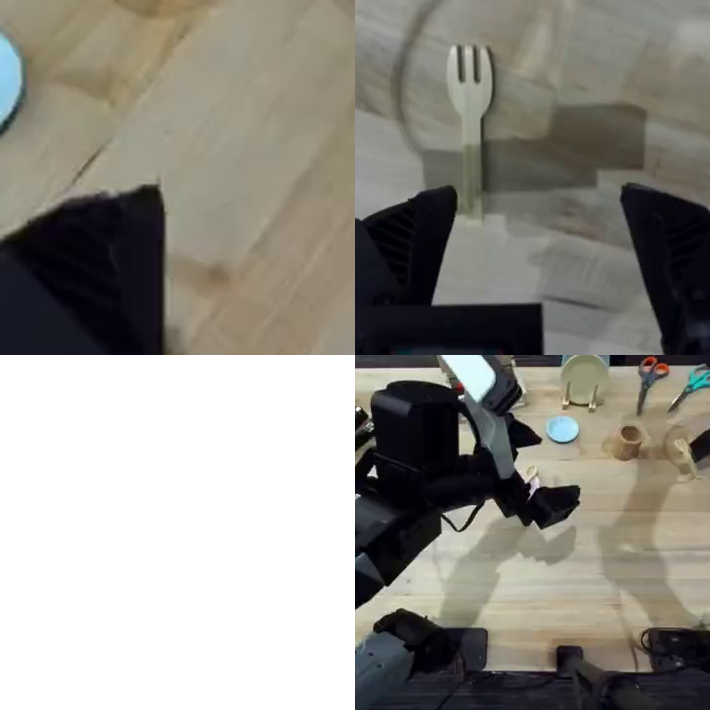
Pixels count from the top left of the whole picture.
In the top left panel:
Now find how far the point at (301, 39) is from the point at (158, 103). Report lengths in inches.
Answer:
Roughly 3.3 inches.
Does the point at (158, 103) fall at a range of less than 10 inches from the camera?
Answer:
No.
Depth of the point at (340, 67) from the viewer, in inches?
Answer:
Roughly 16.9 inches.
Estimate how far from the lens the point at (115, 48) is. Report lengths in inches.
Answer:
Roughly 17.3 inches.
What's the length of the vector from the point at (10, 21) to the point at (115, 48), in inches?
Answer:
Roughly 2.4 inches.
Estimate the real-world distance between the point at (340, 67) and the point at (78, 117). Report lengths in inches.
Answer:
Roughly 5.4 inches.
